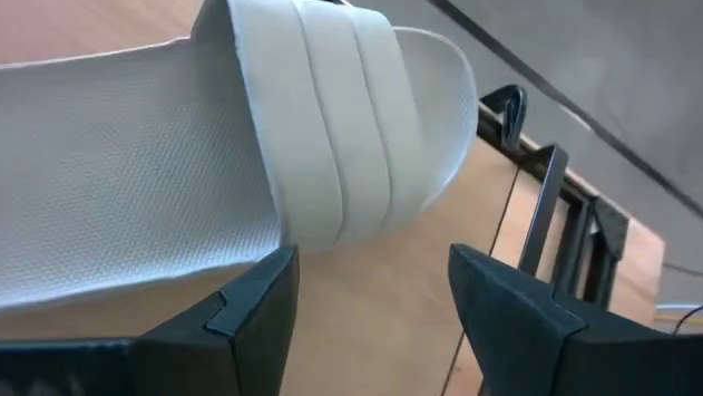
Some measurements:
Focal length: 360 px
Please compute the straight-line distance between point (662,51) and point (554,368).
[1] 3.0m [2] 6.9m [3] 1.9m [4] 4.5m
1
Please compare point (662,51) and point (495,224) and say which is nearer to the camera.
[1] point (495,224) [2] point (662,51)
1
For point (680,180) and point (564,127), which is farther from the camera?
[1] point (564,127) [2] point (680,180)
2
